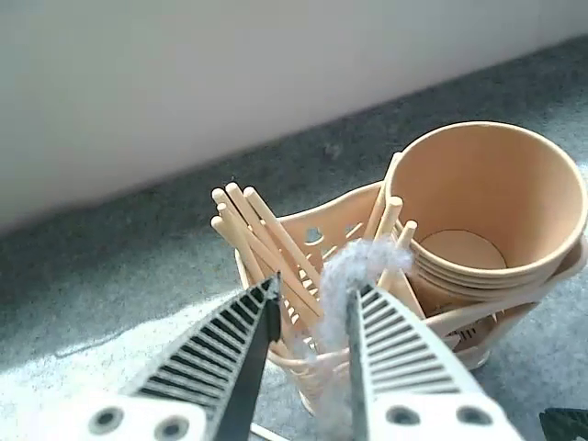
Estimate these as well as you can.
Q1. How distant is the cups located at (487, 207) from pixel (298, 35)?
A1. 0.244 m

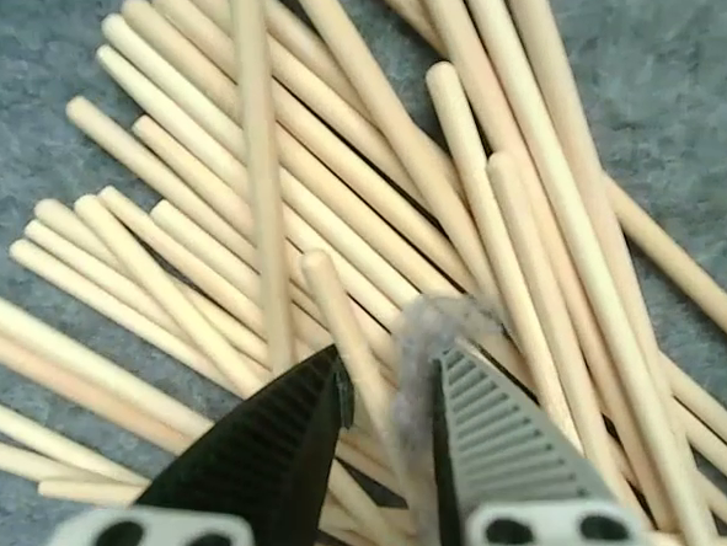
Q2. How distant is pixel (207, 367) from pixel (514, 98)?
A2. 0.090 m

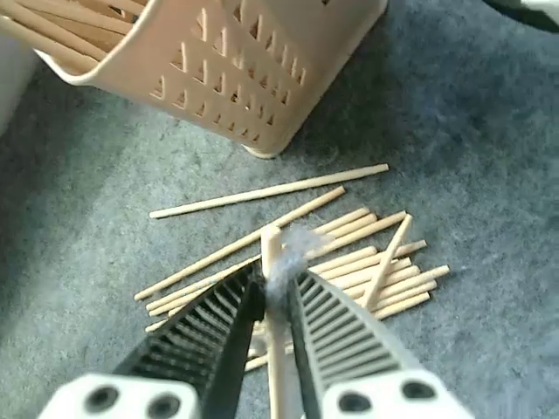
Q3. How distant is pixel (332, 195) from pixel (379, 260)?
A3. 0.052 m

